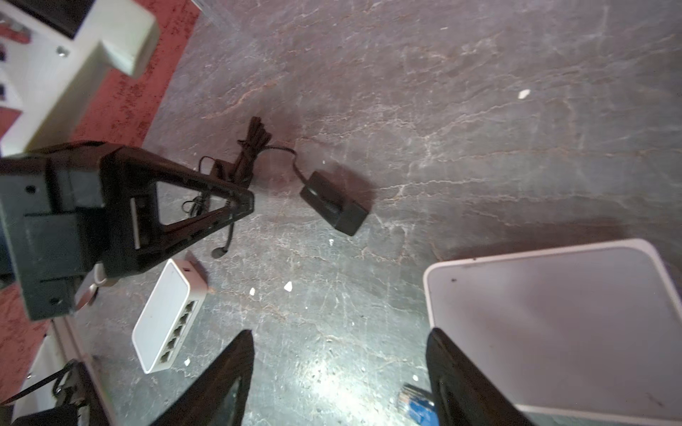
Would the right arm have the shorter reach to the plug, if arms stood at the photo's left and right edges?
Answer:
no
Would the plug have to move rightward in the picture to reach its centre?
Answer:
yes
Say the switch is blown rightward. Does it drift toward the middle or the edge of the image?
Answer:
the middle
